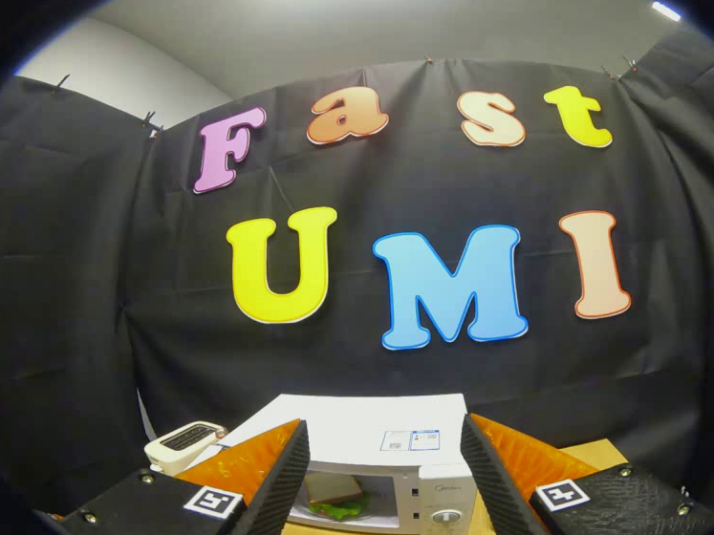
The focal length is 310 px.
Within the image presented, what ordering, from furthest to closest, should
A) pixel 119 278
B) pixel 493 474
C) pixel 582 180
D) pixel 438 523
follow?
pixel 119 278
pixel 582 180
pixel 438 523
pixel 493 474

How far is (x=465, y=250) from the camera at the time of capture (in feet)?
2.240

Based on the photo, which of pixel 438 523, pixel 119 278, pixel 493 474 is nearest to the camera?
pixel 493 474

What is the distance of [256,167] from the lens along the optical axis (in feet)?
2.635

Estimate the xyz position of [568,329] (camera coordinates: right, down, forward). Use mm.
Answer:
(503, 157, 587)

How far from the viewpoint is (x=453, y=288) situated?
0.683 meters

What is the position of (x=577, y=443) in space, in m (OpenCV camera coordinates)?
(0.568, 0.507, 0.503)

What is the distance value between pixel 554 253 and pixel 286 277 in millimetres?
664

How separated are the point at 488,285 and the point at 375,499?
58.5cm

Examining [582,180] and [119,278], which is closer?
[582,180]

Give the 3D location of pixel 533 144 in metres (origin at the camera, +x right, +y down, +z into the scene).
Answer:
(0.458, -0.387, 0.654)

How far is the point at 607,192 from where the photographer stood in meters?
0.580

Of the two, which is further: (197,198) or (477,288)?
(197,198)

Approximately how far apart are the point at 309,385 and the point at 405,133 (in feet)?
2.578

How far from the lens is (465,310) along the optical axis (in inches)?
26.43

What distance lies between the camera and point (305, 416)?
1.660 feet

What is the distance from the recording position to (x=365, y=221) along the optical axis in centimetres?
74.0

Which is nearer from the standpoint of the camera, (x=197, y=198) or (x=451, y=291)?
(x=451, y=291)

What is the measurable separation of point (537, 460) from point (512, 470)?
1.3 centimetres

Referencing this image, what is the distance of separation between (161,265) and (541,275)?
1060 millimetres

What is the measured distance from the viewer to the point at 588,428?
505 mm

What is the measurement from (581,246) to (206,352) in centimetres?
104.7

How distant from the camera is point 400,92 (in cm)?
74.6
